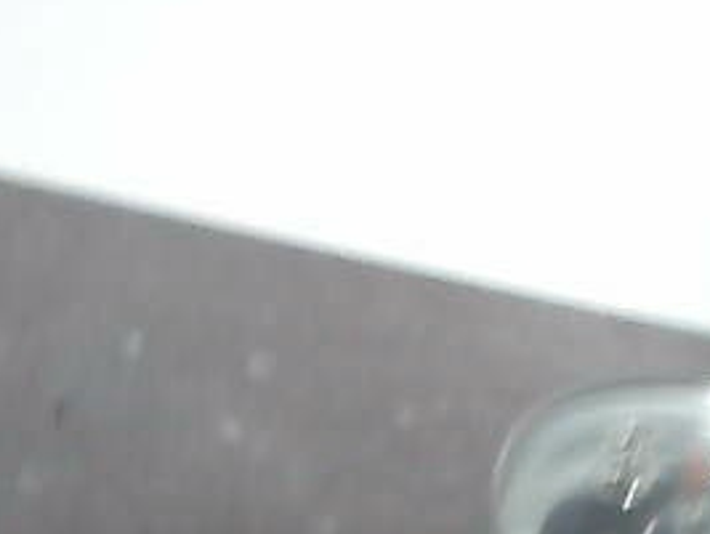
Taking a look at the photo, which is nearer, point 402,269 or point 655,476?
point 655,476

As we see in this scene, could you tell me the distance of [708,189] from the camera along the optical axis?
853mm

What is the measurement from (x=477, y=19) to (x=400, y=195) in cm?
12.6

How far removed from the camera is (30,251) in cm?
70.2

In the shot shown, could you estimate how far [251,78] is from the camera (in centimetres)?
79.2

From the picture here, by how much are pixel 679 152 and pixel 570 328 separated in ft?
0.509

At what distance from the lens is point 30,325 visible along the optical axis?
0.622 meters

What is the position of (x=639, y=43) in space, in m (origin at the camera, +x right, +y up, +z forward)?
(0.189, 0.148, 0.806)

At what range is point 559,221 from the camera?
2.797ft

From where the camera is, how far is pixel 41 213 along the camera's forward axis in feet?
2.478

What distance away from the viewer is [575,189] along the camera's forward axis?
84.4cm

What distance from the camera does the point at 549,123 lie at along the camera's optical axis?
0.822m

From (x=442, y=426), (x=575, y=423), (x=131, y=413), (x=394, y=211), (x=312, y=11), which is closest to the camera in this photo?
(x=575, y=423)

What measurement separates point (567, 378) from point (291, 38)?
0.276 meters

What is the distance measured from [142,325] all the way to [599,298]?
370 mm

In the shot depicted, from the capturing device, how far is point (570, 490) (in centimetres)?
34.1

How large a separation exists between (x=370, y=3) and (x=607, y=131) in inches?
7.21

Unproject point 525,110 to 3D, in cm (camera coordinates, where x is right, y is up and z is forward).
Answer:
(11.4, 10.5, 81.8)

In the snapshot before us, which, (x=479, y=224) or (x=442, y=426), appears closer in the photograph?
(x=442, y=426)

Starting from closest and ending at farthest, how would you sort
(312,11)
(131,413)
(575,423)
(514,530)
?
1. (514,530)
2. (575,423)
3. (131,413)
4. (312,11)

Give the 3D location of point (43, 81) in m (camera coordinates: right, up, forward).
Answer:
(-0.189, 0.112, 0.781)

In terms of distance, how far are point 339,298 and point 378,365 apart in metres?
0.086
